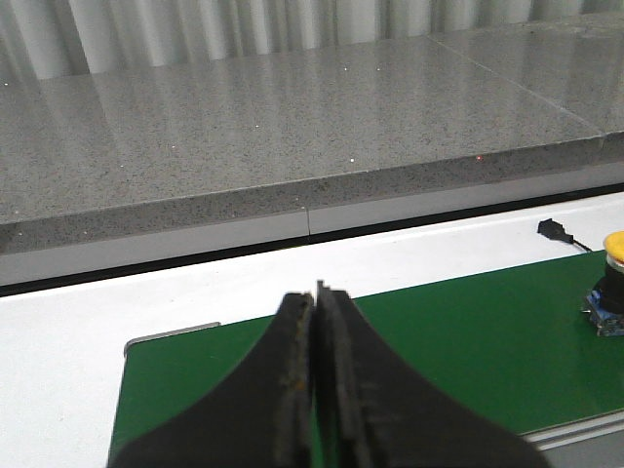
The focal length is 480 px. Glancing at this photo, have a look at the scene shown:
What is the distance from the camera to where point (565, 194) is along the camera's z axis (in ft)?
2.128

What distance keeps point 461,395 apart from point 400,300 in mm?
99

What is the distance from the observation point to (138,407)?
0.347 m

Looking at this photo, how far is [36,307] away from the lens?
0.549 metres

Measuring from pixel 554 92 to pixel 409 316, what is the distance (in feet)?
1.680

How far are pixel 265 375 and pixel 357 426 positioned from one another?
1.8 cm

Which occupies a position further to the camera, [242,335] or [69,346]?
[69,346]

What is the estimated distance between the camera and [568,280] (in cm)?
41.6

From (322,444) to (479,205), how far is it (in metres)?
0.578

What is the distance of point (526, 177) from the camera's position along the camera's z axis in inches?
24.46

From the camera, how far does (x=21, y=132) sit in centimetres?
75.8

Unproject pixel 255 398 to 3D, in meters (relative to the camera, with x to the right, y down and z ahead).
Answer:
(-0.008, 0.027, 0.070)

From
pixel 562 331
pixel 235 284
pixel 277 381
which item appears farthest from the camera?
pixel 235 284

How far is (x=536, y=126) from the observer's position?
0.633m

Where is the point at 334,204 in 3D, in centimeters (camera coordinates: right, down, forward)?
(2.7, -1.0, 58.9)

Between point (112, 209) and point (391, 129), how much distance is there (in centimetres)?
37.3

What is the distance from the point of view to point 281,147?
2.097ft

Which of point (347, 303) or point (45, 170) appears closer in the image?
point (347, 303)

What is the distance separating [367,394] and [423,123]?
637mm

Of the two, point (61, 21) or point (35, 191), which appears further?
point (61, 21)

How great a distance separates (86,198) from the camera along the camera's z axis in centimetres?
56.0

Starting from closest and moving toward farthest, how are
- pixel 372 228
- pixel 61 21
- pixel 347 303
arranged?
pixel 347 303 < pixel 372 228 < pixel 61 21

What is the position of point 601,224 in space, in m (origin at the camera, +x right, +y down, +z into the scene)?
(0.356, 0.015, 0.596)
